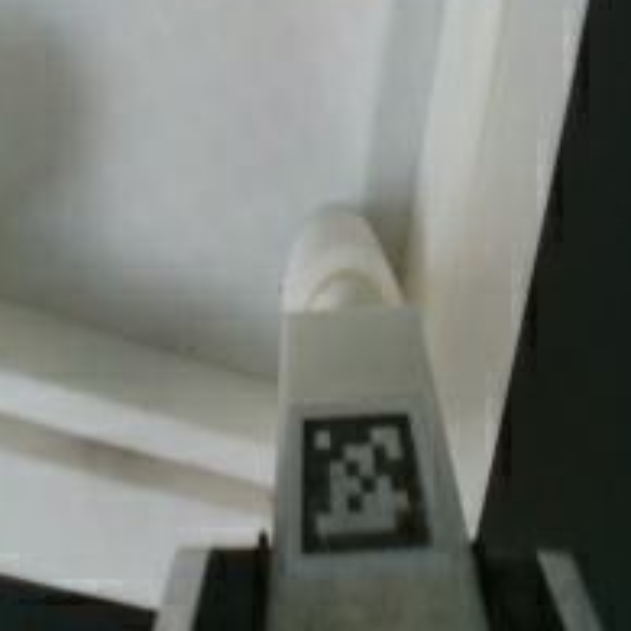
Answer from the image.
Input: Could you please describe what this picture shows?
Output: A pale gripper finger with a black-and-white square marker reaches into the corner of a white, raised-edged object, with dark areas beyond it.
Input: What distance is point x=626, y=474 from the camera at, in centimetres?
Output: 18.1 centimeters.
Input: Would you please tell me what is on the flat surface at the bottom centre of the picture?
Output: It is a square black-and-white patterned marker.
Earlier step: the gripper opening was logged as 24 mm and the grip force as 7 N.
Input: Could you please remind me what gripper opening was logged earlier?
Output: 24 mm
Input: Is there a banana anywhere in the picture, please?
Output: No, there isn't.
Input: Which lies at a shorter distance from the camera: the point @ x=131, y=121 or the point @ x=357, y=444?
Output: The point @ x=357, y=444.
